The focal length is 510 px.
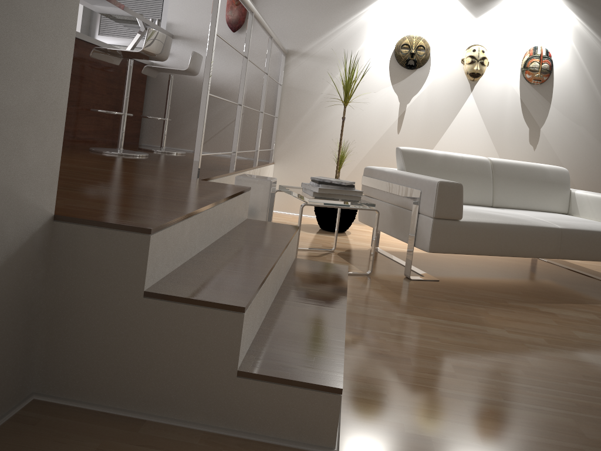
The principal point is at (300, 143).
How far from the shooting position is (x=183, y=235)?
1.49 metres

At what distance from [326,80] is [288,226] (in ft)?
8.36

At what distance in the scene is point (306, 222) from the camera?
438 cm

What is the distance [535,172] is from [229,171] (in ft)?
7.37

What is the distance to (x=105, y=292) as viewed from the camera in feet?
4.10

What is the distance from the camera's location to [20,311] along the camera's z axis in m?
1.17

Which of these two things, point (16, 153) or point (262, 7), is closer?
point (16, 153)

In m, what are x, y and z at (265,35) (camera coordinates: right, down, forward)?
(-0.32, -1.00, 4.75)

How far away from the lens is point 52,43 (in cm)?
117

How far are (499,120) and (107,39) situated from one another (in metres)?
3.78

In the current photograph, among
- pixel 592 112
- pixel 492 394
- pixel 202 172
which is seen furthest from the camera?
pixel 592 112

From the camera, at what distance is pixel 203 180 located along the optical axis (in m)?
2.52

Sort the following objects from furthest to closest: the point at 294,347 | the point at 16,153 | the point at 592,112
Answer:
the point at 592,112 > the point at 294,347 > the point at 16,153

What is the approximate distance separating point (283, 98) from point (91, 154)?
6.56ft

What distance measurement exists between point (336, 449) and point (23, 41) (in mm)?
1136

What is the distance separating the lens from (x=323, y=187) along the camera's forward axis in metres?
2.83

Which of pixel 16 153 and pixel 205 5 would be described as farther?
pixel 205 5

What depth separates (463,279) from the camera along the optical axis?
10.00ft

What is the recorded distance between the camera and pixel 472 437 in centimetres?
133

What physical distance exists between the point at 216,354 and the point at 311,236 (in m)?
2.57

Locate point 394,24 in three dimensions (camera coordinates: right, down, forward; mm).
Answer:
(844, -1070, 4632)

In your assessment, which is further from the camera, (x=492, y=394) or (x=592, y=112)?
(x=592, y=112)

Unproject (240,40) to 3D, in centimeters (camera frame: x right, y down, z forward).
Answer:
(-56, -96, 478)
